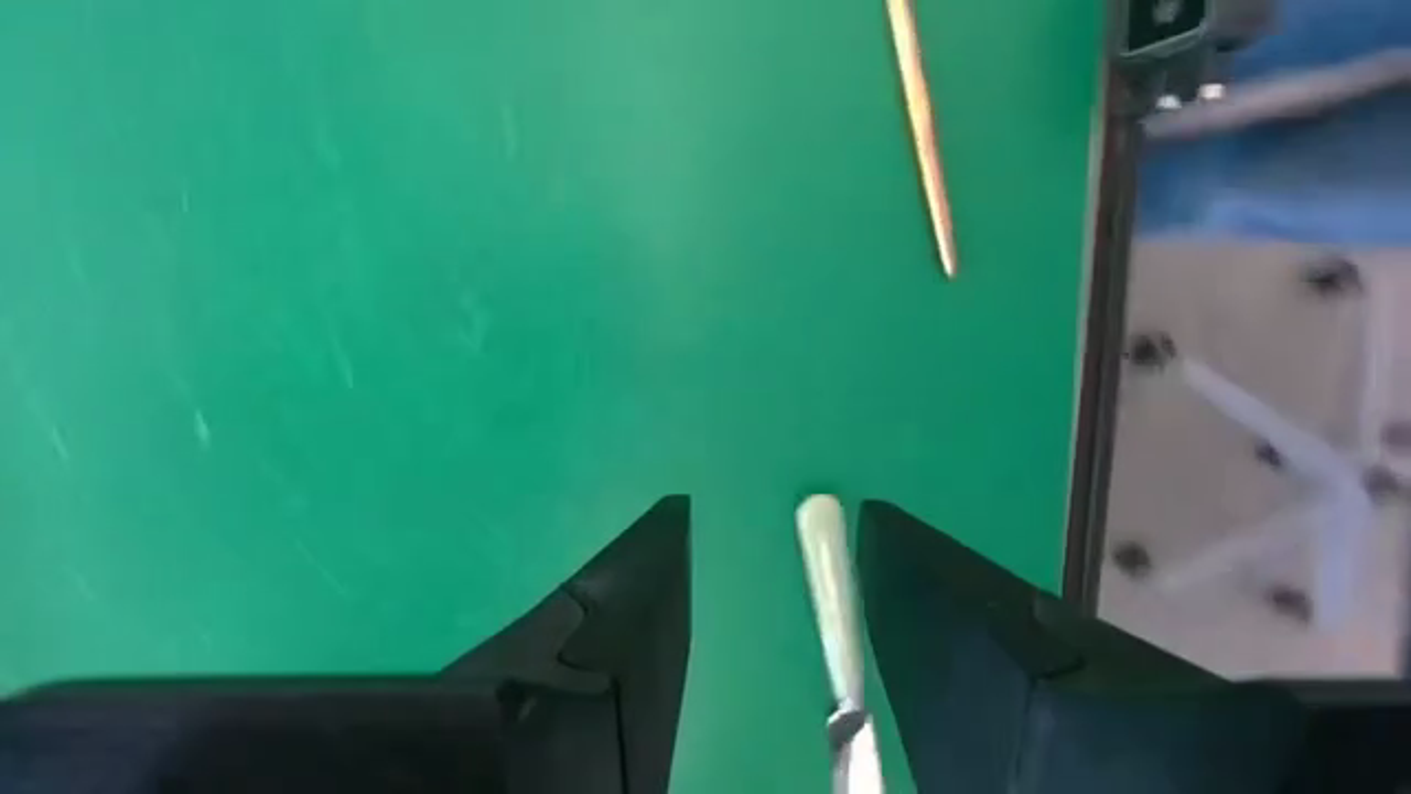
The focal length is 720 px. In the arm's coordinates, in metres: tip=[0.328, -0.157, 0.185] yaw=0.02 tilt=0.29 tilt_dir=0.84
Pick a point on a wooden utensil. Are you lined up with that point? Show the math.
Wooden utensil: at (922, 133)
Where the gripper would land: (648, 388)
Offset right in the image ≈ 0.111 m
Offset up in the image ≈ 0.102 m
Image right, in the arm's axes = (cos(yaw), sin(yaw)) = (cos(0.02), sin(0.02)) = (1.000, 0.020)
Image up, in the arm's axes = (-sin(yaw), cos(yaw)) = (-0.020, 1.000)
Move = offset right * image right + offset up * image up = 0.111 * (1.000, 0.020) + 0.102 * (-0.020, 1.000) = (0.109, 0.104) m
Target = tip + move = (0.328, -0.157) + (0.109, 0.104) = (0.437, -0.053) m
Length of the move = sqrt(0.109^2 + 0.104^2) = 0.151 m
Lined up (within 0.02 m)? 0.151 >= 0.02, so no
